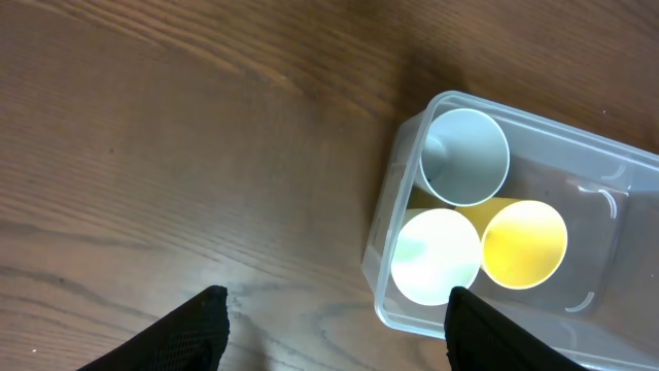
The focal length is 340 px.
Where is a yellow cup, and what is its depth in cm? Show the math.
Pixel: (525, 244)
Endpoints: (502, 198), (540, 284)
Apparent span = √((540 − 502)² + (284 − 198)²) = 94 px
Real span ≈ 7.7 cm
Depth = focal length × real span / apparent span = 340 × 7.7 / 94 = 27.9 cm
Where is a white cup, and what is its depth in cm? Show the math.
Pixel: (438, 256)
Endpoints: (425, 305), (449, 210)
Apparent span = √((449 − 425)² + (305 − 210)²) = 98 px
Real span ≈ 7.8 cm
Depth = focal length × real span / apparent span = 340 × 7.8 / 98 = 27.1 cm
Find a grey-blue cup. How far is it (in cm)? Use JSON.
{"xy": [465, 158], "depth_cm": 32.0}
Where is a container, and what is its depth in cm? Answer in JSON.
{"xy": [608, 196], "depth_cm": 38.8}
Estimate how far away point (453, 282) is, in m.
0.269
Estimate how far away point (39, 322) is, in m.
0.304
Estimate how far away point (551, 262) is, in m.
0.279
